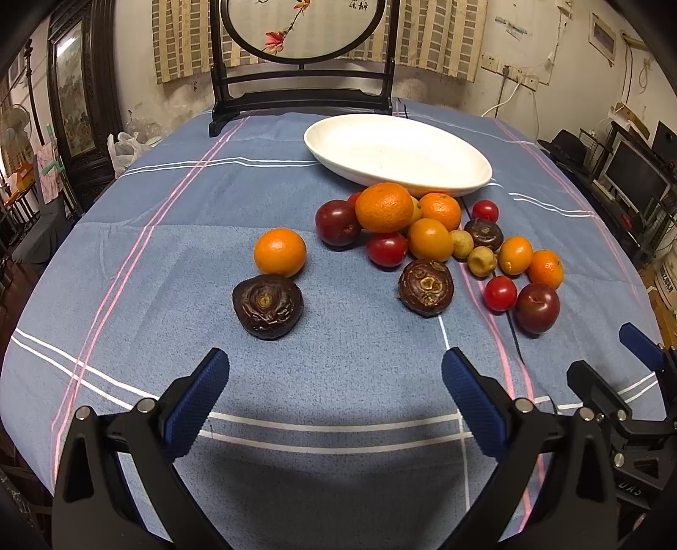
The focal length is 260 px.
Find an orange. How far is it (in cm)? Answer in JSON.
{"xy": [279, 251], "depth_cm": 17.7}
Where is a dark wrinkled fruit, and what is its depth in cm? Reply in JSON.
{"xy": [267, 305], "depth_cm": 16.0}
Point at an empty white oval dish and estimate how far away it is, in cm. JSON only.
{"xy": [398, 154], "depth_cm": 34.3}
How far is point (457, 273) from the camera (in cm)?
20.8
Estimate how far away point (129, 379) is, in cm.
13.5
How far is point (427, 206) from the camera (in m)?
0.22
